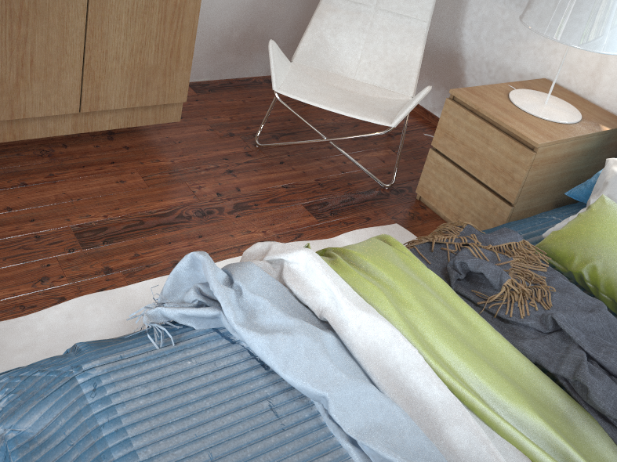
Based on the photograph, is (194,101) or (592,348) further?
(194,101)

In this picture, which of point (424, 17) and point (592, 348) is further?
point (424, 17)

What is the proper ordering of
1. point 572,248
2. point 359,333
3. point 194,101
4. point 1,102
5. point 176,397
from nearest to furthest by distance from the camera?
point 176,397 < point 359,333 < point 572,248 < point 1,102 < point 194,101

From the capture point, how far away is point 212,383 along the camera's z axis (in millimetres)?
1531

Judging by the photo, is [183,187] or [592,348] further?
[183,187]

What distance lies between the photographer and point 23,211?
2300mm

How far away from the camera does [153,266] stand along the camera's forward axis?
2.23m

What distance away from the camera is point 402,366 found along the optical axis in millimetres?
1606

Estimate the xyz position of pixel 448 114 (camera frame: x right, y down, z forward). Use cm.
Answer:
(55, -45, 265)

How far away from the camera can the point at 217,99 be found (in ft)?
10.8

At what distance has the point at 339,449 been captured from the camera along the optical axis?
1473 millimetres

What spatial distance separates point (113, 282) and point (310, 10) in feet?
6.65

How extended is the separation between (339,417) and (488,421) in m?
0.31

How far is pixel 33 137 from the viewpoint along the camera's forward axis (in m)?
2.44

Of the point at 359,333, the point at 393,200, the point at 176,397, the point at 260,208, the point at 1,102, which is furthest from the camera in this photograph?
the point at 393,200

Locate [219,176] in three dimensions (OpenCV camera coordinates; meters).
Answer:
(-0.35, -0.22, 2.73)

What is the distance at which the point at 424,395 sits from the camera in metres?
1.57

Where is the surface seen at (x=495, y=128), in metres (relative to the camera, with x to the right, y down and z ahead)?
(0.68, -0.37, 2.50)

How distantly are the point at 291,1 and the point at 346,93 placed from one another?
78 cm

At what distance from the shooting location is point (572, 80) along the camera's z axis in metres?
2.89

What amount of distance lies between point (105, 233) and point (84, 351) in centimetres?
80

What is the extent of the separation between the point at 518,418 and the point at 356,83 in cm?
189

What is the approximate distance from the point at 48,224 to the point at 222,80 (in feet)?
4.84
